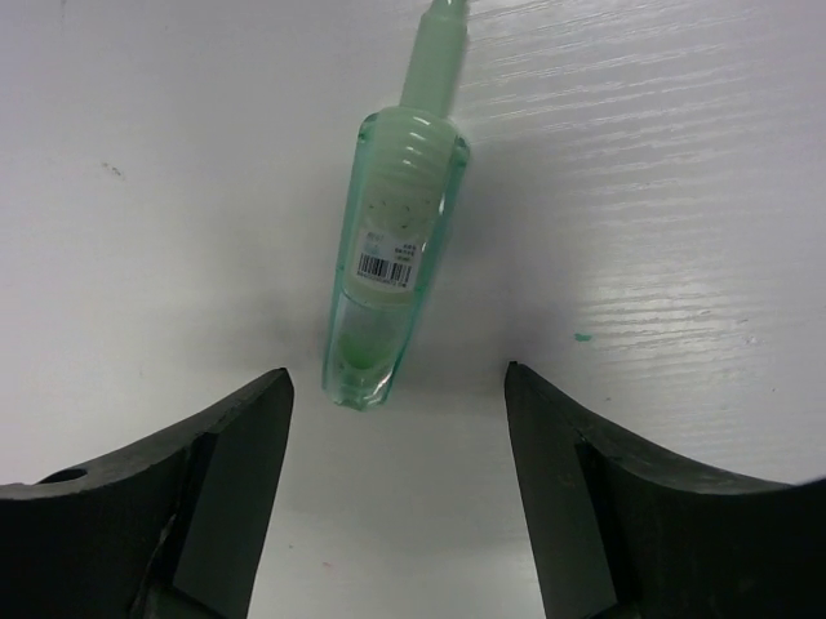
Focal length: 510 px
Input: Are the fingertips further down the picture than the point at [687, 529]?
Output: no
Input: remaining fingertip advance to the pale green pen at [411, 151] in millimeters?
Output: 29
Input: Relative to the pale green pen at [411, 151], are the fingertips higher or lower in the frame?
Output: lower
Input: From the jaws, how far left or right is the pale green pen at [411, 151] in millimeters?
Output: 4 right
